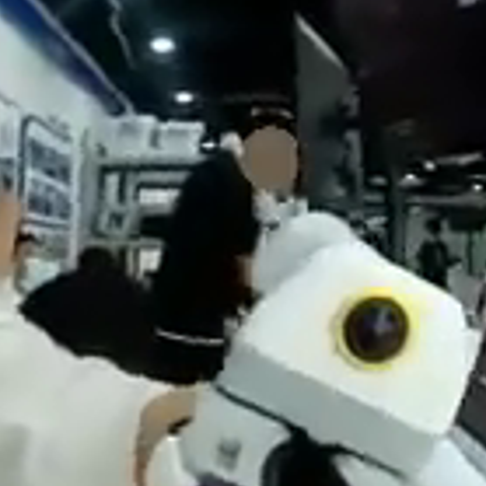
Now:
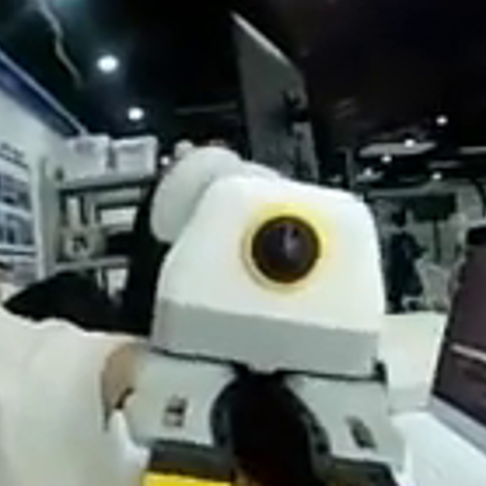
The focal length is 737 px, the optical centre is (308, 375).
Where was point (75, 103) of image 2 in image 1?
[125, 81]
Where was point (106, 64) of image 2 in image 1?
[160, 46]
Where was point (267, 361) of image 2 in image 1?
[324, 432]
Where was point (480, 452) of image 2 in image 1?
out of view
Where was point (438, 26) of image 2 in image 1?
out of view
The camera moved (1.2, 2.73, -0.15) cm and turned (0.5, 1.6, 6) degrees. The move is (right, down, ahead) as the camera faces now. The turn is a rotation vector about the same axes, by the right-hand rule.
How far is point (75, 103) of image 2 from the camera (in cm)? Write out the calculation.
In image 1: (125, 81)
Lens distortion: too large to triangulate
Estimated depth ~ 449.8 cm
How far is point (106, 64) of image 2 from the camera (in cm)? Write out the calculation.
In image 1: (160, 46)
Lens distortion: too large to triangulate
Estimated depth ~ 443.8 cm
